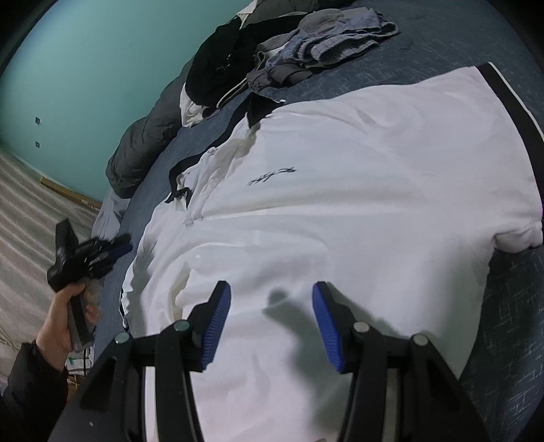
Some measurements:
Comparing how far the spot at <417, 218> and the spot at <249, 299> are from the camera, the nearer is the spot at <417, 218>.
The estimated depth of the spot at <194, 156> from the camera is 38.2 centimeters.
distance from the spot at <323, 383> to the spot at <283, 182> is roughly 14.8 centimeters
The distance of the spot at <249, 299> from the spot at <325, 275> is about 6.1 centimeters.
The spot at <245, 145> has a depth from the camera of 24.2 centimeters.
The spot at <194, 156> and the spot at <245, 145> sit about 19.1 centimeters from each other.
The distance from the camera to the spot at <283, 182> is 17.0 centimeters.
